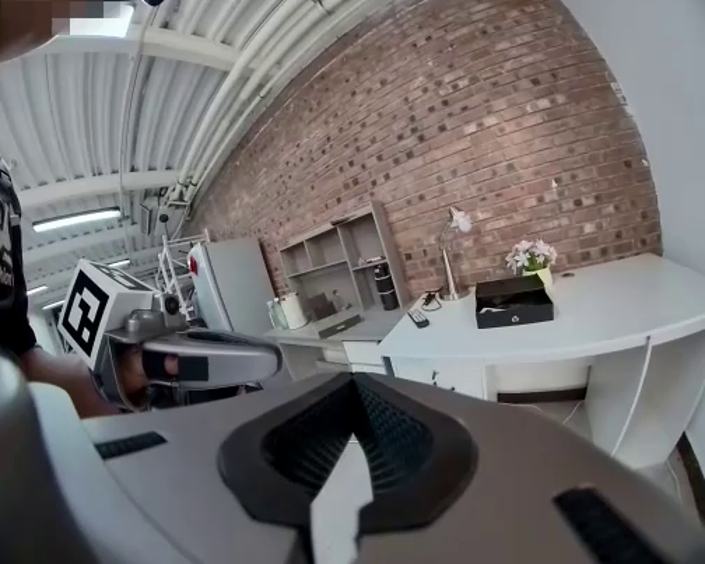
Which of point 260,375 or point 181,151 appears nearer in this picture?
point 260,375

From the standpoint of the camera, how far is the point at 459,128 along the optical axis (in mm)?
818

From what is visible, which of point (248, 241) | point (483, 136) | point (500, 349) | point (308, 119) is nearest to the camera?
point (500, 349)

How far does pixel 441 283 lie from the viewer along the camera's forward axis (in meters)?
1.114

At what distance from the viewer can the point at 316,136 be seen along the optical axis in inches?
50.40

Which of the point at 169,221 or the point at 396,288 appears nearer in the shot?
the point at 396,288

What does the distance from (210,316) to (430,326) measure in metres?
1.830

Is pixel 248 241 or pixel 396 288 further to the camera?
pixel 248 241

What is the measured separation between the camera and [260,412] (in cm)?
6.4

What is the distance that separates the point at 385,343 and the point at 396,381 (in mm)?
674

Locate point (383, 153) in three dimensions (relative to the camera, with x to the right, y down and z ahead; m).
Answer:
(0.179, -0.729, 1.071)

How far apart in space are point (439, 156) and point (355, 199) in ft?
1.820

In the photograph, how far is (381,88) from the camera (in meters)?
0.944

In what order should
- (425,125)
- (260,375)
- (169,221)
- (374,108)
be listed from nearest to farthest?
(260,375) < (425,125) < (374,108) < (169,221)

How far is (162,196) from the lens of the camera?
2512 millimetres

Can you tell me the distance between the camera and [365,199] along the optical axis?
1.225 metres

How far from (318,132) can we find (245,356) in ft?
5.163

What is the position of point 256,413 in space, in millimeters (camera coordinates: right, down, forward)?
(-33, 45, 62)

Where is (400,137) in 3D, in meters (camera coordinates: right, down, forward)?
(0.264, -0.782, 0.991)

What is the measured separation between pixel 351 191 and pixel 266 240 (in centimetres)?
106.6

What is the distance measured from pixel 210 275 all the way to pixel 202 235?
166.5 centimetres

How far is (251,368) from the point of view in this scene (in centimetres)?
14.5

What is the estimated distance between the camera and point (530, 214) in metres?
0.768
